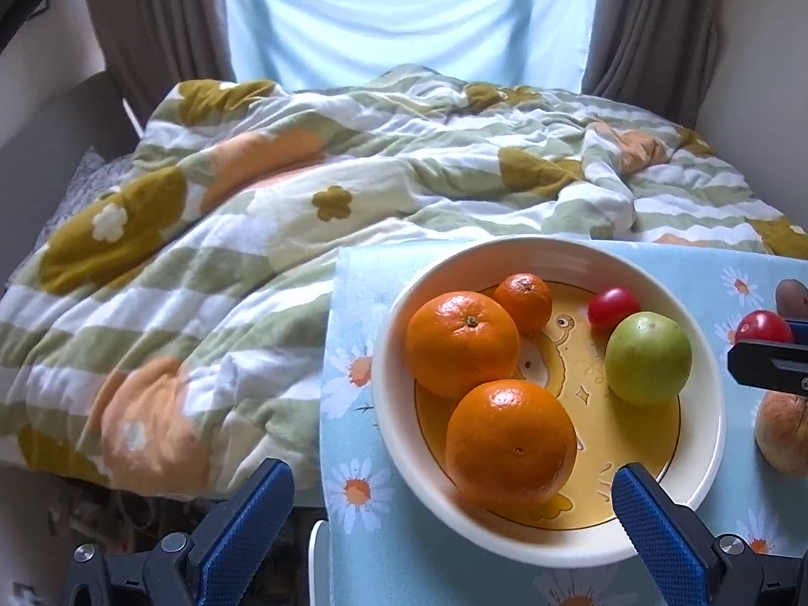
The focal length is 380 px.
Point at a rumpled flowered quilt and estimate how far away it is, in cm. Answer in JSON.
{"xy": [243, 224], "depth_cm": 50.2}
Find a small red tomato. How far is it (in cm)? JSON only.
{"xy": [611, 306], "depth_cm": 22.0}
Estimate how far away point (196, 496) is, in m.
0.409
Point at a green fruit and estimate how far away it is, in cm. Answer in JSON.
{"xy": [648, 358], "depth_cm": 17.8}
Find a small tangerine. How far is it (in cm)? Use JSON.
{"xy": [524, 299], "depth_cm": 21.3}
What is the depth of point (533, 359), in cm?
22.4
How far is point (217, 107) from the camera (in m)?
0.587
